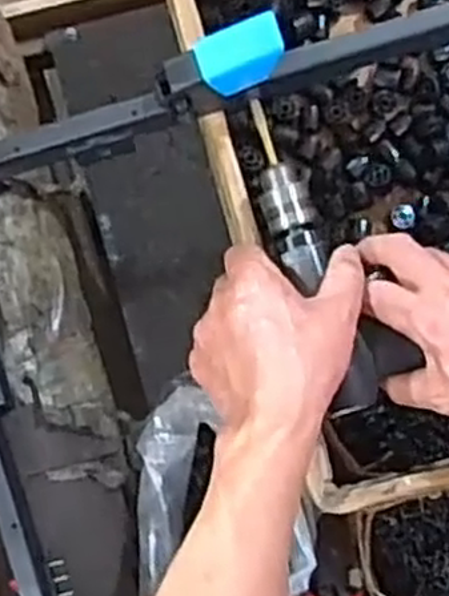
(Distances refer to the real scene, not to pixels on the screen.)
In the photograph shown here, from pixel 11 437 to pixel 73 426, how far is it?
4.3 centimetres

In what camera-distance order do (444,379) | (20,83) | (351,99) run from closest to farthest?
(444,379)
(20,83)
(351,99)

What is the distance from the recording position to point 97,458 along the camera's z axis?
25.46 inches

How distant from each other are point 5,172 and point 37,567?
0.262m

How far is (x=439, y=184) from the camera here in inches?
32.07

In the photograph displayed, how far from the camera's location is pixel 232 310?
1.845 ft

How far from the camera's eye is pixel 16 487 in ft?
1.967

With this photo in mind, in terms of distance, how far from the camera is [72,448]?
2.094 feet

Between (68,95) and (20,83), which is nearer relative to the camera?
(20,83)

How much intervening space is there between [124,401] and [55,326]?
0.725ft

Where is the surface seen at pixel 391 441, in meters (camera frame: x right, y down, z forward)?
(0.136, 0.116, 0.724)

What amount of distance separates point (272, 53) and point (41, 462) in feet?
1.006

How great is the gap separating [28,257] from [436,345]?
290 mm

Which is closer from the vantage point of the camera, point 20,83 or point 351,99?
point 20,83

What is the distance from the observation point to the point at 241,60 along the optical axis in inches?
23.34

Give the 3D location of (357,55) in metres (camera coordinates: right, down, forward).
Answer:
(0.101, -0.179, 0.708)

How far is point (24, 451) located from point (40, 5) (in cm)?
46.4

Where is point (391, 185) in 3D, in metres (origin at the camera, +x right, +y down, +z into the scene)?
(0.150, -0.099, 0.825)

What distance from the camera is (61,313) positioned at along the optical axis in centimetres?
66.7

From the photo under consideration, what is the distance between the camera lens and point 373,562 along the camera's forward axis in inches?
29.36

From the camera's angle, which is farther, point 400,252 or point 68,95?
point 68,95

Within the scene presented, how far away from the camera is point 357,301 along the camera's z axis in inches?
22.48

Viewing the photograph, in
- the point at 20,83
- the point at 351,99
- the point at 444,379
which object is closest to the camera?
the point at 444,379
